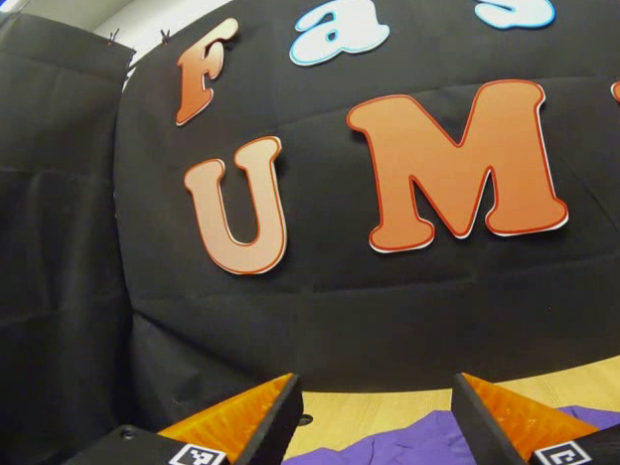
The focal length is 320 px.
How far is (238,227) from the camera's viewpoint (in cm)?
77.6

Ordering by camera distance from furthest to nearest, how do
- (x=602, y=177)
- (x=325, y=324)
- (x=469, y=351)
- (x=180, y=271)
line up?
(x=180, y=271) → (x=325, y=324) → (x=469, y=351) → (x=602, y=177)

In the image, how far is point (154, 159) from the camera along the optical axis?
907 mm

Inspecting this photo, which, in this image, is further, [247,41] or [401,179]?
[247,41]

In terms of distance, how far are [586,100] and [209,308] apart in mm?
1091

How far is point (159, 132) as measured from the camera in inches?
35.54

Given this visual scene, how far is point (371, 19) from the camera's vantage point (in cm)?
59.2

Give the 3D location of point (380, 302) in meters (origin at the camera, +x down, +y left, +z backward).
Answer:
(0.172, -0.147, -0.655)

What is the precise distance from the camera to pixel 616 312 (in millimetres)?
425

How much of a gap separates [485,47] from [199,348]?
118.3 centimetres

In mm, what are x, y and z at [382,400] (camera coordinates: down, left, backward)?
(474, -159, -670)

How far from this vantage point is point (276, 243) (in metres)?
0.73

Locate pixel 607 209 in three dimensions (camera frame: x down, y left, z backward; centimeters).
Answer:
(-6.0, -56.7, -41.3)

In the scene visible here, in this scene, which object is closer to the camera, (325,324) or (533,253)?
(533,253)

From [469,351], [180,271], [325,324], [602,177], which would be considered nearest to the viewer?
[602,177]

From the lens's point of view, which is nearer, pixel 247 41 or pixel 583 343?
pixel 583 343

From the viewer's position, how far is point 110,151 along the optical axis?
0.94m

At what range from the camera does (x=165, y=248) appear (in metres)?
0.90

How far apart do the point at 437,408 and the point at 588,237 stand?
1.752 ft

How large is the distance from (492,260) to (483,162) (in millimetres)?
215

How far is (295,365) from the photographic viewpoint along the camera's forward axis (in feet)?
2.57

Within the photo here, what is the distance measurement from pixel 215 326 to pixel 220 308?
73mm

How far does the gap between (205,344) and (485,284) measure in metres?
0.80
